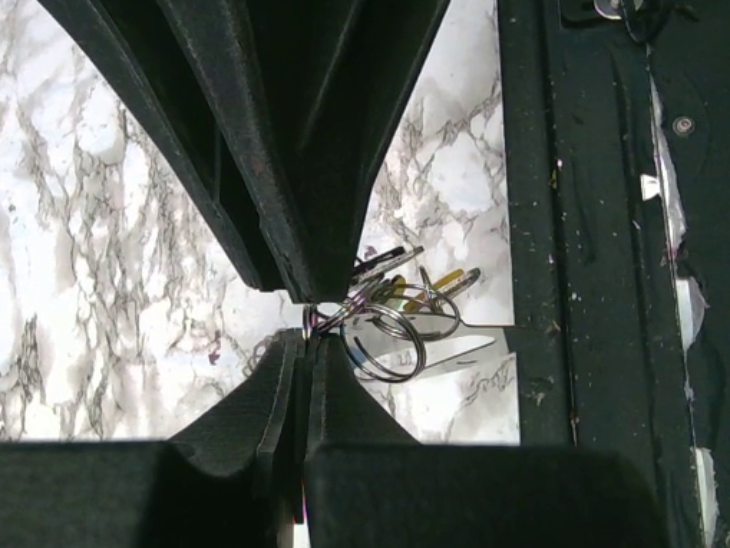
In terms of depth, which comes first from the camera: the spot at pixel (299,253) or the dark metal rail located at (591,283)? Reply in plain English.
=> The nearer one is the spot at pixel (299,253).
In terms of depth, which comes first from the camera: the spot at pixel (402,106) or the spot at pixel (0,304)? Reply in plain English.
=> The nearer one is the spot at pixel (402,106).
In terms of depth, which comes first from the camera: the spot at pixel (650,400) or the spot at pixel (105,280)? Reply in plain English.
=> The nearer one is the spot at pixel (650,400).
